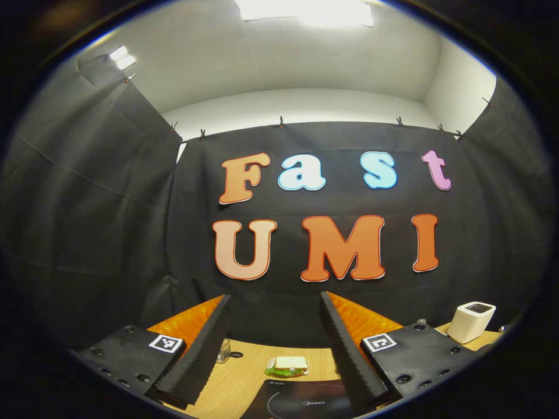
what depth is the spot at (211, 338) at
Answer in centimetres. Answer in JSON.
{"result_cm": 8}
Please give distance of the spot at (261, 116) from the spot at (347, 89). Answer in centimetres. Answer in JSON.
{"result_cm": 122}
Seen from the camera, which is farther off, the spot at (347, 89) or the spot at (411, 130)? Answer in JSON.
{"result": "spot at (347, 89)"}
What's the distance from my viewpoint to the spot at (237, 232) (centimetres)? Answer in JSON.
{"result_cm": 83}
